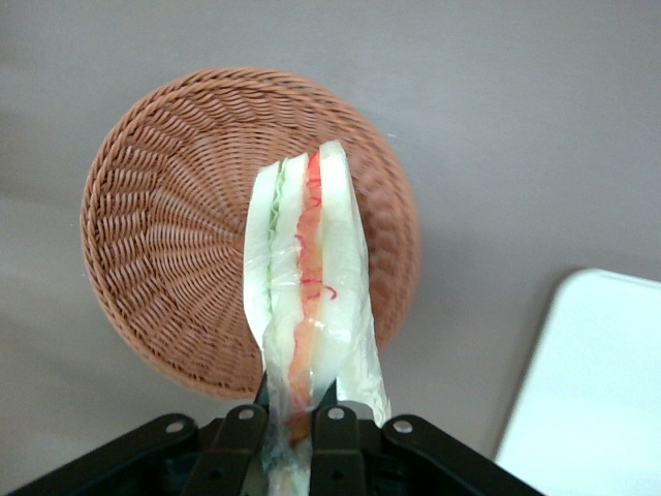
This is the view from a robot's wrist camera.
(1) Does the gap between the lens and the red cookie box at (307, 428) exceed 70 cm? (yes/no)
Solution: This photo doesn't show any red cookie box.
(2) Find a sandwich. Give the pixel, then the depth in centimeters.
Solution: (308, 271), 15.3 cm
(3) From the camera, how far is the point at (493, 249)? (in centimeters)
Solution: ~38.2 cm
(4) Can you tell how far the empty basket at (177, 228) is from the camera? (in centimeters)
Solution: ~38.3 cm
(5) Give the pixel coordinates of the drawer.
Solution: This photo doesn't show any drawer.
